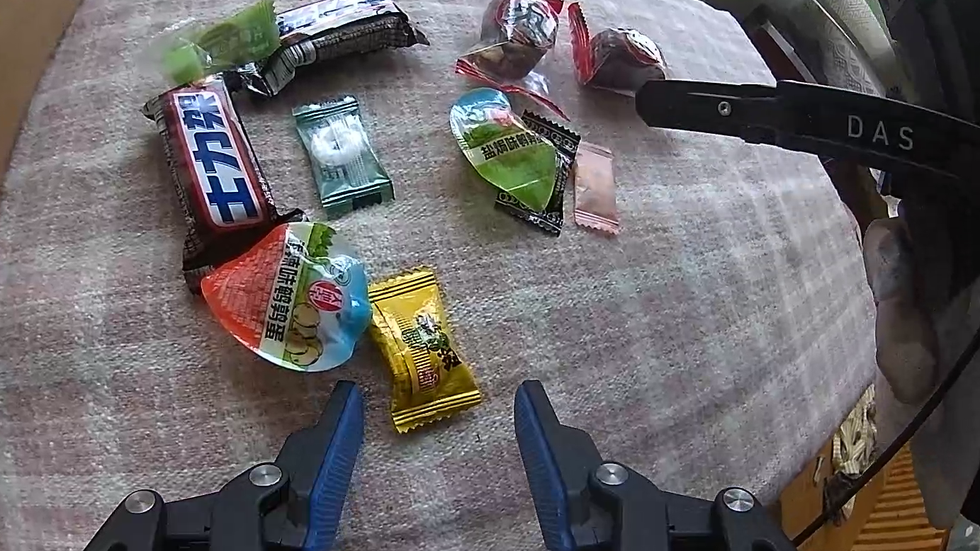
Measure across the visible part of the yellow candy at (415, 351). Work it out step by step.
Physical span: about 4.7 cm
Edges: (388, 278), (441, 420)
Apparent span = sqrt((441 - 388)^2 + (420 - 278)^2) = 152 px
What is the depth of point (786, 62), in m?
0.582
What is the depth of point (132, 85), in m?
0.133
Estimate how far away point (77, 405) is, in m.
0.095
